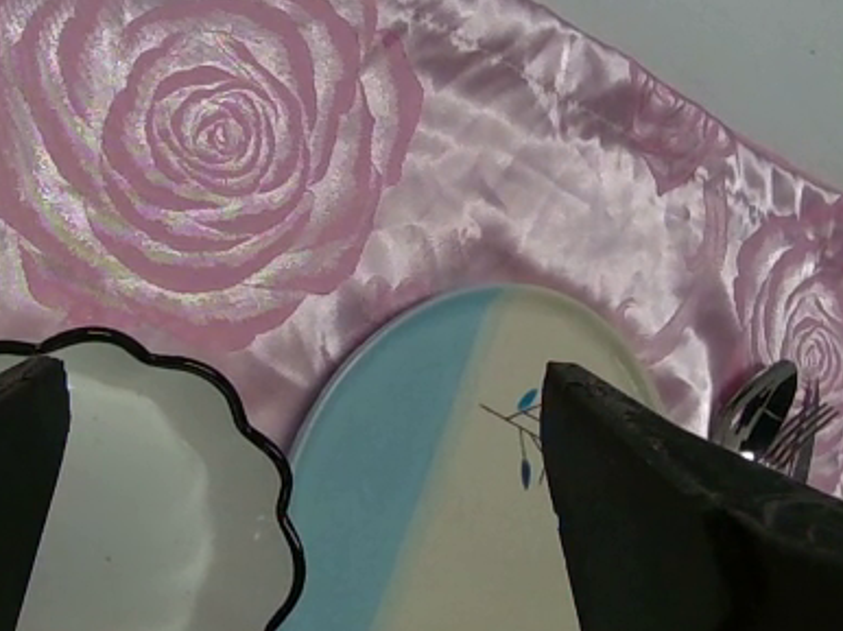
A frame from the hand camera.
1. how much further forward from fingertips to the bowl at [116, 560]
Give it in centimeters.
Close to 2.3 cm.
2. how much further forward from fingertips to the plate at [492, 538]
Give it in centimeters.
Close to 6.0 cm.
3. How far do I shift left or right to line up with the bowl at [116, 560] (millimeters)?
64 mm to the left, more or less.
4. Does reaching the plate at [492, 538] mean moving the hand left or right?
From what I can see, right.
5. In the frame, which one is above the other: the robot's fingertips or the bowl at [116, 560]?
The robot's fingertips appear above the bowl at [116, 560] in the frame.
